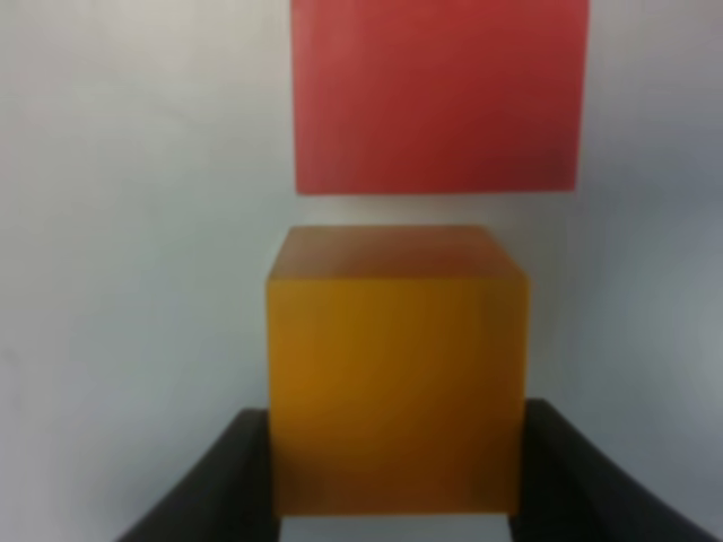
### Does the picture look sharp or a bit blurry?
It looks a bit soft and blurry.

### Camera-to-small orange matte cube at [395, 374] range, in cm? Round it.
Approximately 10 cm.

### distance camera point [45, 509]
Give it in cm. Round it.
Approximately 15 cm.

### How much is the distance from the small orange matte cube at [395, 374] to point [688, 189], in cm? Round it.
Approximately 7 cm.

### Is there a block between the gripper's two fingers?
Yes, a block sits between the two fingers.

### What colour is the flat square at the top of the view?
The flat square is red.

